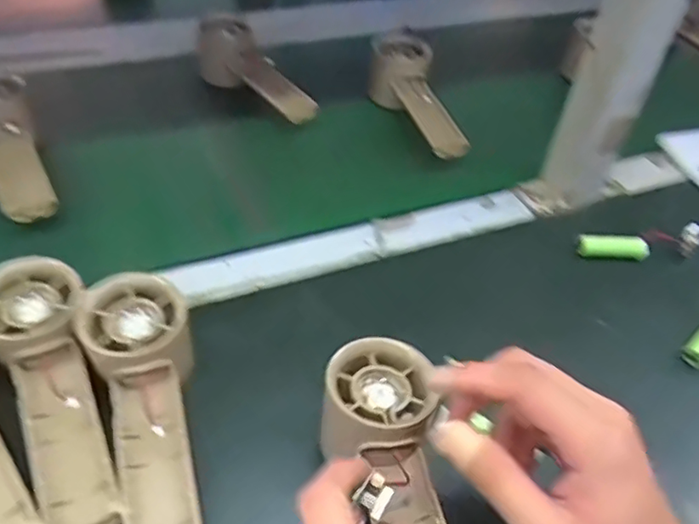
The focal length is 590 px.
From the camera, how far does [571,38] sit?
645 mm

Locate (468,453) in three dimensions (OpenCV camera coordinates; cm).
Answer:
(5.1, 8.2, 25.1)

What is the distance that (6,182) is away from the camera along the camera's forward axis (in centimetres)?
43.3

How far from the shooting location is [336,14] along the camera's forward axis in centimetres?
83.3

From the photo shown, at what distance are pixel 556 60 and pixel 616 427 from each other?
1.798 feet

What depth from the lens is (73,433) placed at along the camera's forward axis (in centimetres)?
31.0

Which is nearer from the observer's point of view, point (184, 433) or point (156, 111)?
point (184, 433)

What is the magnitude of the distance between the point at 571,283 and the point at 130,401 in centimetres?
32.3

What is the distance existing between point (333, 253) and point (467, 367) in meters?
0.214

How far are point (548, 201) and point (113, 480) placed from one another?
1.273 feet

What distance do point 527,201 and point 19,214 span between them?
0.398 metres

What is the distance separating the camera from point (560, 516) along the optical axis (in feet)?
0.778

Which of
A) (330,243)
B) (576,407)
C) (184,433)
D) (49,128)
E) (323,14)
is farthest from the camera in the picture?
(323,14)

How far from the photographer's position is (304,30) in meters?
0.873

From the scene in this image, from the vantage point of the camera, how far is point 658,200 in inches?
20.58

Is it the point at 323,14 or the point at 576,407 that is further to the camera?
the point at 323,14

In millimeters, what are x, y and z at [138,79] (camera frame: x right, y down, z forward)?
(-211, -182, 589)

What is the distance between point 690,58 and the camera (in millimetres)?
729

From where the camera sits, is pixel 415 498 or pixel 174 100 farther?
pixel 174 100

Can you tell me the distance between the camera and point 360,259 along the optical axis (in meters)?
0.448

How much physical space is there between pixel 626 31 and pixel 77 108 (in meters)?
0.489

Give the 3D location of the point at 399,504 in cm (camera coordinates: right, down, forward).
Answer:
(2.4, 11.5, 28.0)

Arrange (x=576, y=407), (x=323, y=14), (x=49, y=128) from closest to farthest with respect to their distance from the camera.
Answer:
(x=576, y=407)
(x=49, y=128)
(x=323, y=14)
